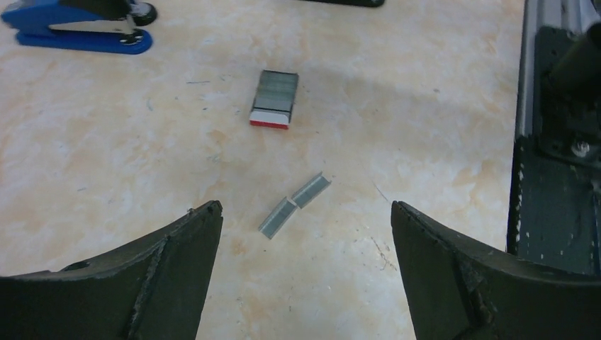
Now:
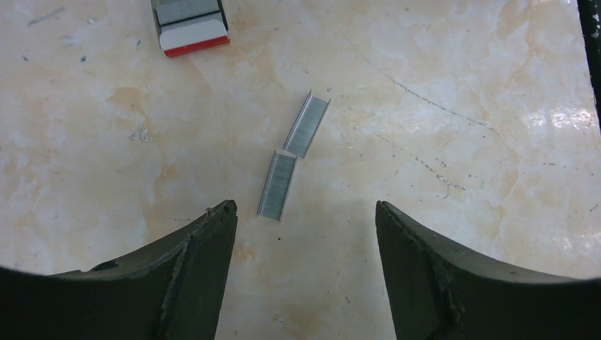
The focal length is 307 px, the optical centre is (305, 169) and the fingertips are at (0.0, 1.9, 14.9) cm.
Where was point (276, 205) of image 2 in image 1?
[271, 229]
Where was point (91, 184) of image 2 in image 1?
[173, 174]
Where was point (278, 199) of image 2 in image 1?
[274, 226]
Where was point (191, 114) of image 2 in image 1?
[247, 158]
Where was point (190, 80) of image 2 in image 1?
[256, 140]
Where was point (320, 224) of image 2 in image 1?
[294, 252]
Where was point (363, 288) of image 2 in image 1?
[302, 305]
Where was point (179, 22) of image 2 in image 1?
[265, 109]
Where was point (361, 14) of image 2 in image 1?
[370, 142]
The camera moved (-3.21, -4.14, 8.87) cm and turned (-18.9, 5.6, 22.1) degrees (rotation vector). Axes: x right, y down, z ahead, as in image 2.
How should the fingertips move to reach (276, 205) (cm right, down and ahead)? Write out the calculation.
In image 1: (271, 229)
Lens distortion: small
With the camera's turn undone = (271, 229) rotated by (18.9, -5.6, -22.1) degrees = (247, 143)
Shift in y = 143 - 205 = -62 px
Pixels from centre = 143 - 169 = -26 px
Depth = (focal length * move down - pixels from centre * move ahead) / shift = (307 * (-4.14) - (-26) * 8.87) / (-62) = (-1270.98 - (-230.62)) / (-62) = -1040.36 / (-62) = 16.8 cm
Right of the camera = (x - centre x) * depth / focal length = (276 - 305) * 16.8 / 307 = -1.6 cm
Down from the camera = (y - centre y) * depth / focal length = (205 - 169) * 16.8 / 307 = 2.0 cm
From the fingertips = (right, down, depth) - fingertips = (-1.6, 2.0, 16.8) - (0.0, 1.9, 14.9) = (-1.6, 0.1, 1.9) cm
Between the fingers? maybe
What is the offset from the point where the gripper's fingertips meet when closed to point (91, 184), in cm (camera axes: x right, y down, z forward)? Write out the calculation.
In image 1: (173, 174)
Lens distortion: small
With the camera's turn undone = (173, 174) rotated by (18.9, -5.6, -22.1) degrees = (125, 130)
Shift in y = 130 - 184 = -54 px
Pixels from centre = 130 - 169 = -39 px
Depth = (focal length * move down - pixels from centre * move ahead) / shift = (307 * (-4.14) - (-39) * 8.87) / (-54) = (-1270.98 - (-345.93)) / (-54) = -925.05 / (-54) = 17.1 cm
Right of the camera ≈ -12.1 cm
Down from the camera ≈ 0.8 cm
From the fingertips = (right, down, depth) - fingertips = (-12.1, 0.8, 17.1) - (0.0, 1.9, 14.9) = (-12.1, -1.1, 2.2) cm
Between the fingers? no
